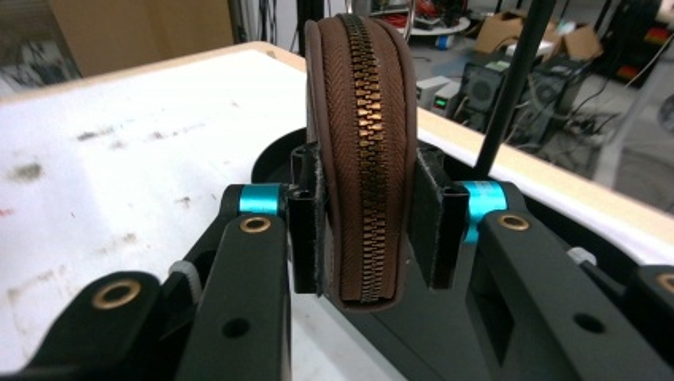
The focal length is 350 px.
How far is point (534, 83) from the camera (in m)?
1.41
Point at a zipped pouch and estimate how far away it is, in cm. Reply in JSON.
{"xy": [361, 159], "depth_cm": 9.5}
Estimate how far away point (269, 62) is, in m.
0.54
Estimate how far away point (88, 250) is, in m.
0.24
